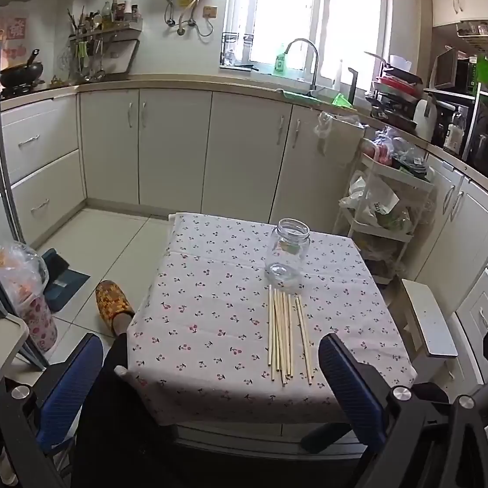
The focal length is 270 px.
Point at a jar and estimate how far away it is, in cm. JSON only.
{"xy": [289, 239], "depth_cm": 50.8}
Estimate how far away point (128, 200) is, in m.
1.523
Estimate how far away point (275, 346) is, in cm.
42.5
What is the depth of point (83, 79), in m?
1.361
